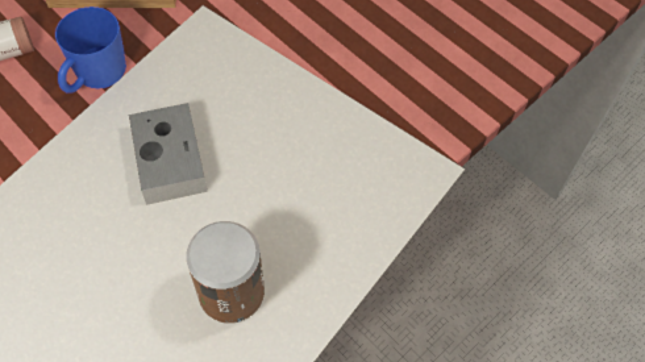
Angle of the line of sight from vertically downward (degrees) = 30°
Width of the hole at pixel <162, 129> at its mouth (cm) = 2.1cm
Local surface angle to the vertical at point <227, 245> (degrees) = 90°
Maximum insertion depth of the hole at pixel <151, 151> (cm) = 2.8cm
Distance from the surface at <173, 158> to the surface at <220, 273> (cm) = 20.5cm
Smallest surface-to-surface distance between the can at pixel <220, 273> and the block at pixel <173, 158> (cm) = 9.7cm
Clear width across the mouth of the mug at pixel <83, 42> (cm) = 7.6cm
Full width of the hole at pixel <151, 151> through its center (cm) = 2.8cm
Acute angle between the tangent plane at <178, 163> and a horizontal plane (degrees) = 0°
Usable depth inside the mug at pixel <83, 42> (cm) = 7.0cm
